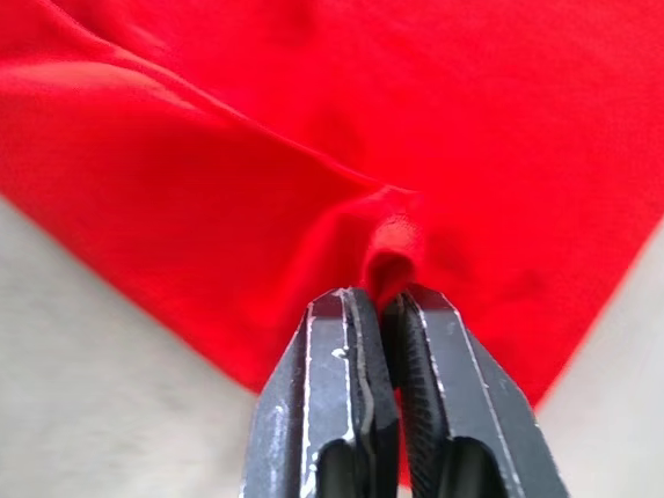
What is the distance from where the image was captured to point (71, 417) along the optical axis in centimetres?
11.3

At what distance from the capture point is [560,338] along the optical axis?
0.374 ft

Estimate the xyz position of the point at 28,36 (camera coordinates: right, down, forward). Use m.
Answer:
(-0.089, -0.063, 0.131)

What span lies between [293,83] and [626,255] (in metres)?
0.107

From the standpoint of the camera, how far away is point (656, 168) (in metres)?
0.135

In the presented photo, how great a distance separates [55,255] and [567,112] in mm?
156

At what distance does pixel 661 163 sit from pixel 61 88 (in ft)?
0.575

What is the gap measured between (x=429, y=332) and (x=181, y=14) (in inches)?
4.98

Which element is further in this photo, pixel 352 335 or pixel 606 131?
pixel 606 131

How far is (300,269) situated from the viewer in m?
0.112

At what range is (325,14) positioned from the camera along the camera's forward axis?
5.61 inches

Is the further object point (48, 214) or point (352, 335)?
point (48, 214)

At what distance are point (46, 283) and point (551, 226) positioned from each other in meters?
0.138

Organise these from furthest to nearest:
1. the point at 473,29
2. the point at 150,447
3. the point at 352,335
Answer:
the point at 473,29 > the point at 150,447 > the point at 352,335

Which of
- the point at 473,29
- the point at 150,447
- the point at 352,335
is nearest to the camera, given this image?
the point at 352,335

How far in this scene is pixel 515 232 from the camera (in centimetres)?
12.2

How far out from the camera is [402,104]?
134 mm

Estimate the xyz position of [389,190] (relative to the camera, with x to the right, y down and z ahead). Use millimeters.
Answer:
(15, -16, 121)

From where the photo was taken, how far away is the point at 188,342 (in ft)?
0.378

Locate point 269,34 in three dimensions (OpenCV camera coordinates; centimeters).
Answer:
(-2.0, -6.8, 14.2)

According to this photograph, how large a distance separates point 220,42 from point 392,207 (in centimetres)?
7.7

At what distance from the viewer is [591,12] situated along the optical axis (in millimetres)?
154
